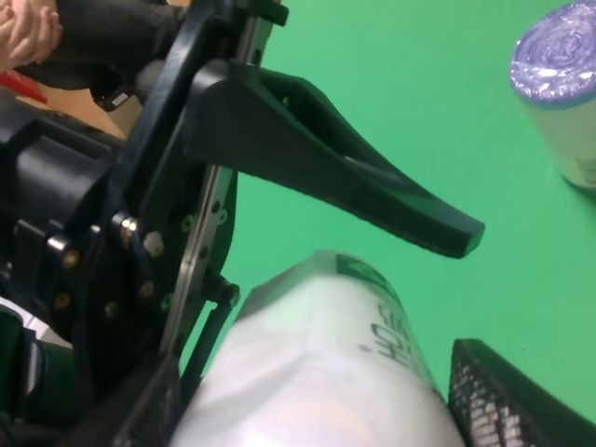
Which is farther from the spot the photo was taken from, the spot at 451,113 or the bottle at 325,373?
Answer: The spot at 451,113 is further.
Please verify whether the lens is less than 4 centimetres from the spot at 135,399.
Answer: no
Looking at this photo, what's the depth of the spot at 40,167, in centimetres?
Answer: About 16.4 centimetres from the camera.
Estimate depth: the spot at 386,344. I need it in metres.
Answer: Depth: 0.123 metres.
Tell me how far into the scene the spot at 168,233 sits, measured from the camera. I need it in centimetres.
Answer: Its depth is about 17.0 centimetres.
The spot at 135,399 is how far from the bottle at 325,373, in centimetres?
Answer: About 3.5 centimetres, straight-line.
